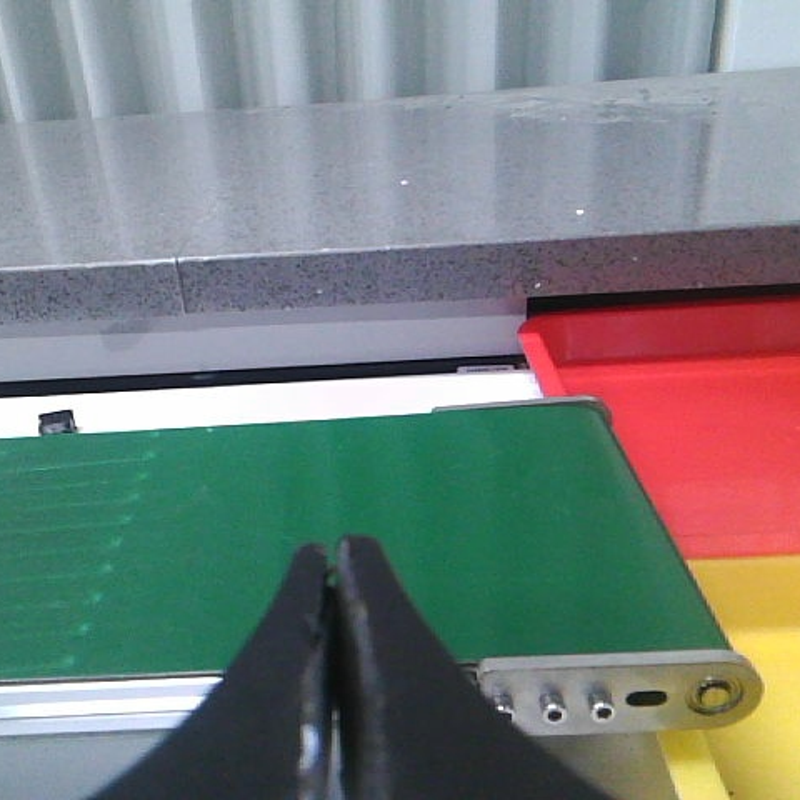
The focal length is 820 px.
In order to align with the red tray seen at (x=739, y=399), should the arm translate left or right? Right, no doubt.
Please report the left/right offset of the yellow tray seen at (x=794, y=612) from the gripper. About 18.0 cm right, I think.
In the direction the gripper is pointing, how far off is the red tray seen at (x=739, y=399)? 36.4 cm along the approach axis.
Distance from the jaw tips to the yellow tray seen at (x=794, y=612) along the approach axis? About 18.0 cm, forward only.
Need the vertical delta between the gripper's pointing axis and the yellow tray seen at (x=794, y=612) in gripper coordinates. Approximately 13.1 cm down.
